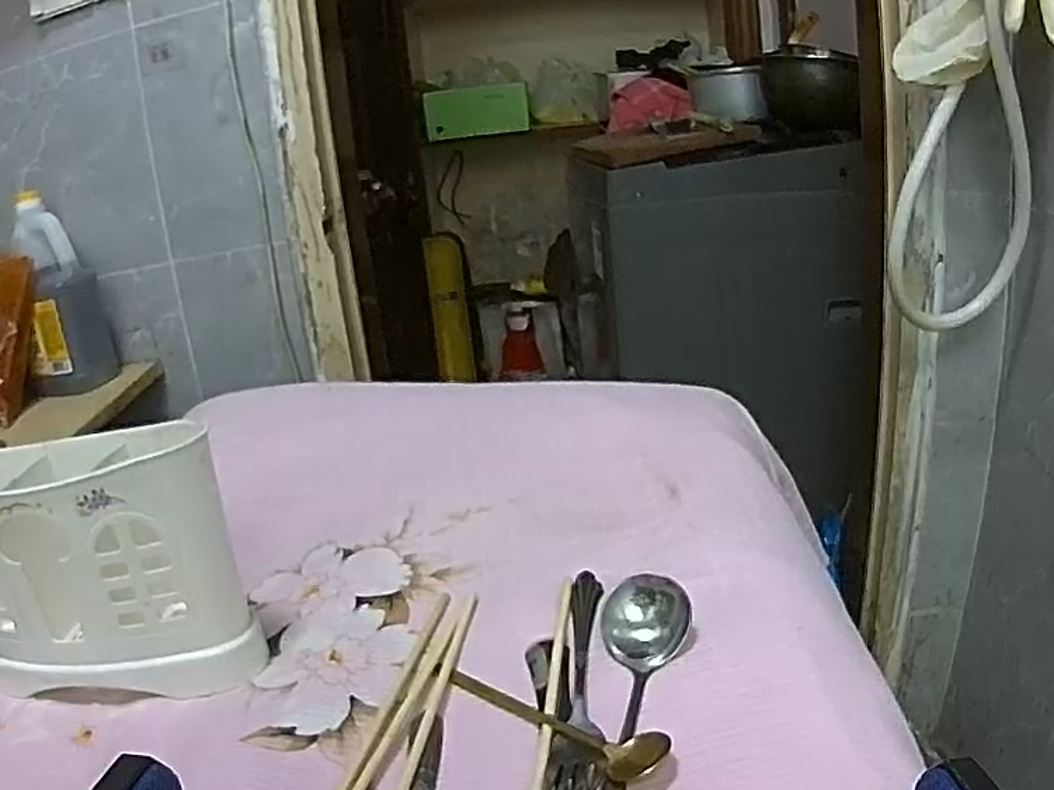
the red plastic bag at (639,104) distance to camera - 1.827 meters
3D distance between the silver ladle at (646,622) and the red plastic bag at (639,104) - 1.750 meters
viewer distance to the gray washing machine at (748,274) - 1.326 meters
